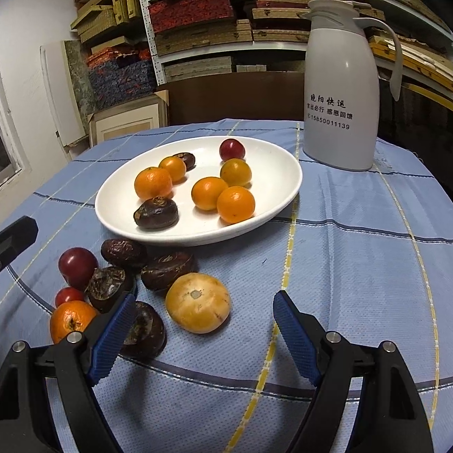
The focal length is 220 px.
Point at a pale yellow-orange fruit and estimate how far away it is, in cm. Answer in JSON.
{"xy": [197, 301], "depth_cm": 12.8}
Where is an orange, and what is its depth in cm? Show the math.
Location: (204, 194)
Edges: (198, 207), (216, 177)
Span in the image = sqrt((216 - 198)^2 + (207 - 177)^2) = 35 px
Actual span: about 3.6 cm
Depth = focal length * actual span / span in the image = 220 * 3.6 / 35 = 22.6 cm
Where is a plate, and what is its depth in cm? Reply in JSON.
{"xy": [276, 181], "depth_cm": 24.8}
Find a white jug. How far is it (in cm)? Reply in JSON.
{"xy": [342, 92], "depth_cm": 20.5}
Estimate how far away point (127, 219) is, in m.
0.239
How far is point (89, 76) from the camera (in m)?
1.076
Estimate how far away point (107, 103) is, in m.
1.210
